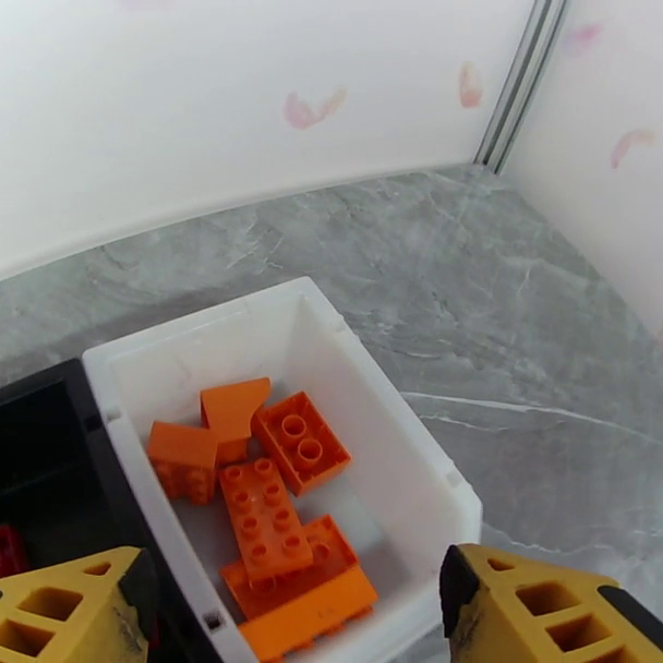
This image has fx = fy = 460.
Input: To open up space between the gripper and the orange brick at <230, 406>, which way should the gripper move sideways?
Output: right
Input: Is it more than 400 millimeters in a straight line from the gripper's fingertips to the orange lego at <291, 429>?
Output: no
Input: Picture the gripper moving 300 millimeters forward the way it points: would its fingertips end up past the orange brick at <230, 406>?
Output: yes
